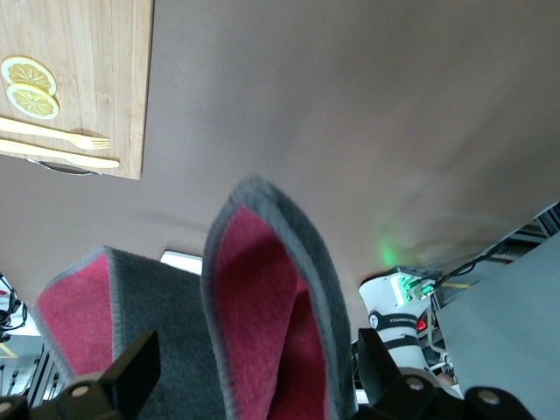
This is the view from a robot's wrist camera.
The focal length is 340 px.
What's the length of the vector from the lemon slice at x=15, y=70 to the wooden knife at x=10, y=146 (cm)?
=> About 15.1 cm.
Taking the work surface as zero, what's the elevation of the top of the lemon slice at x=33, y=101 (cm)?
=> About 1.6 cm.
